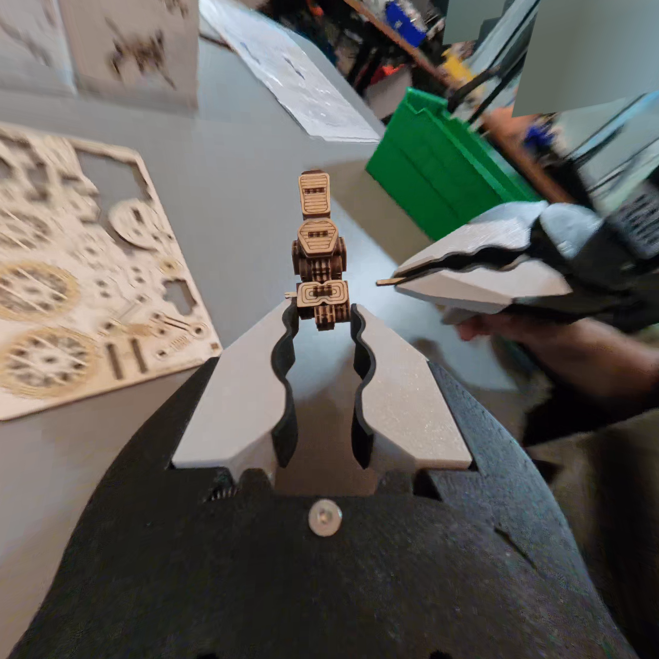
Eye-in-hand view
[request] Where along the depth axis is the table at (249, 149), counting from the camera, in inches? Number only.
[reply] 11
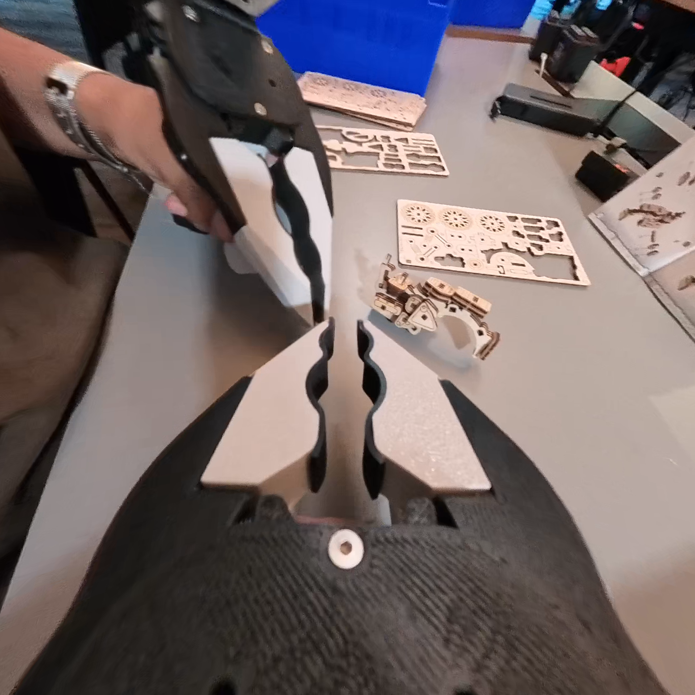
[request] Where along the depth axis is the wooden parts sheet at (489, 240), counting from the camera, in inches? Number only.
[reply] 11
